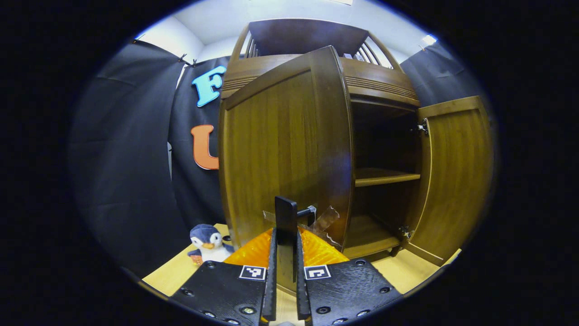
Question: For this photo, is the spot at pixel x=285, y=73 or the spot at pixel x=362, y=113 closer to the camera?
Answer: The spot at pixel x=285, y=73

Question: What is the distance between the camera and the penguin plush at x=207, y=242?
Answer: 29.6 cm

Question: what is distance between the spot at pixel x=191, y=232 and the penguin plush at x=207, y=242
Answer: 5.8 cm

